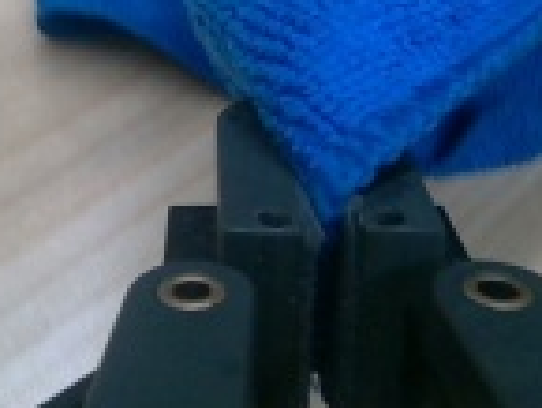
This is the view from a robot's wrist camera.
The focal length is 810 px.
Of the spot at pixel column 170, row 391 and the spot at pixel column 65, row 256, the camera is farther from the spot at pixel column 65, row 256.
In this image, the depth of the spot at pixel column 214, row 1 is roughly 11cm.
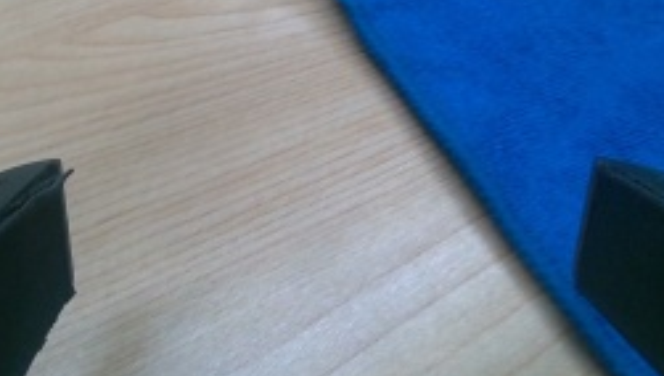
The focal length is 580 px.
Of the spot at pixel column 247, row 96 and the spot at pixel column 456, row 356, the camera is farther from the spot at pixel column 247, row 96.
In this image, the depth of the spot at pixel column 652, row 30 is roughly 18cm.
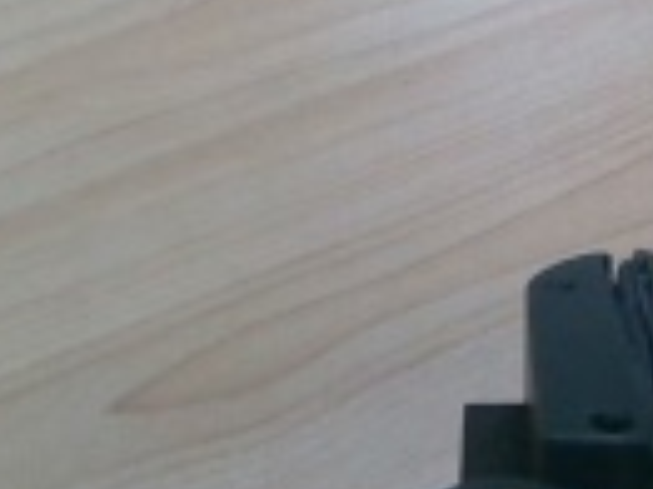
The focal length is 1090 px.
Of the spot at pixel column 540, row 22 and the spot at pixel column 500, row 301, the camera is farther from the spot at pixel column 540, row 22.
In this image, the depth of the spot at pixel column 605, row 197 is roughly 22cm.
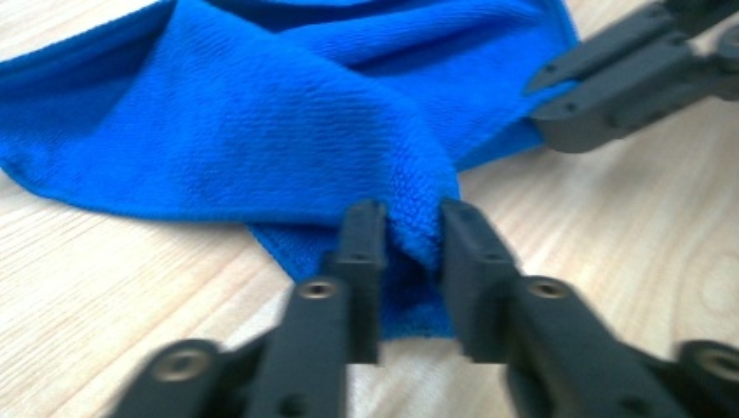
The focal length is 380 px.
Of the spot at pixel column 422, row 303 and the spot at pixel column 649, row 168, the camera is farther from the spot at pixel column 649, row 168.
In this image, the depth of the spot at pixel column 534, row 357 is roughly 6cm.
